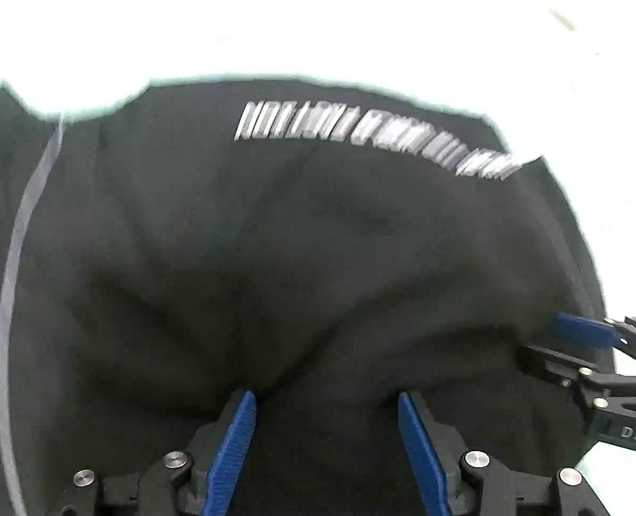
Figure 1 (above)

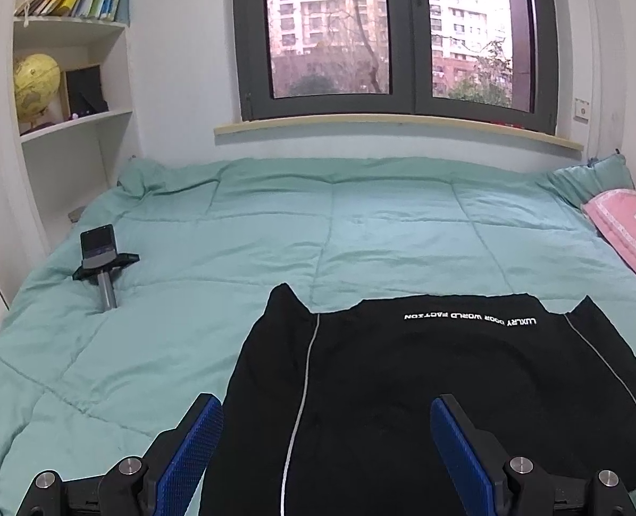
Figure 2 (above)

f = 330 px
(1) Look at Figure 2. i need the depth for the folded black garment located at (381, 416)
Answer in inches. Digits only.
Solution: 11.6
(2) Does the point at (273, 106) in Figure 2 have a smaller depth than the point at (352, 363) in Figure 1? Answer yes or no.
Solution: no
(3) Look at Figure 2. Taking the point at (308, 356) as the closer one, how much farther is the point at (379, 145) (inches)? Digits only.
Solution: 27.0
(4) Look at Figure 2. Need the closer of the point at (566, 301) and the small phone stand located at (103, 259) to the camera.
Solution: point at (566, 301)
